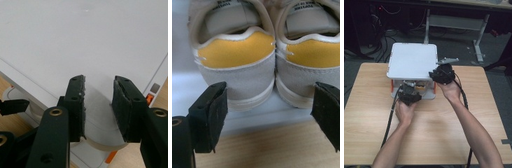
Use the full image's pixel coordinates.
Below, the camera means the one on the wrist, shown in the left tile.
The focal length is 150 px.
Is the surface at (106, 16) at a shallower depth than the surface at (134, 39)?
A) Yes
B) No
Answer: B
Of the surface at (5, 129) and the surface at (12, 22), which sits deeper in the scene?
A) the surface at (5, 129)
B) the surface at (12, 22)
Answer: A
Please report the distance between the lens and the top plate at (78, 35).
A) 16.7 centimeters
B) 35.4 centimeters
Answer: A
Depth of the surface at (108, 41) from the viewer?
A) 66.1 centimeters
B) 32.8 centimeters
C) 16.3 centimeters
Answer: C
How far is the surface at (36, 44) from me, looking through this camera?
A) 15.6 centimeters
B) 5.8 centimeters
C) 9.5 centimeters
Answer: A
Judge whether the surface at (6, 26) lies more than 9.4 centimeters away from the camera.
A) Yes
B) No
Answer: A
How far are the surface at (5, 129) and the top plate at (78, 35) from each other?
A) 2.0 centimeters
B) 21.5 centimeters
C) 4.5 centimeters
D) 9.8 centimeters
Answer: B
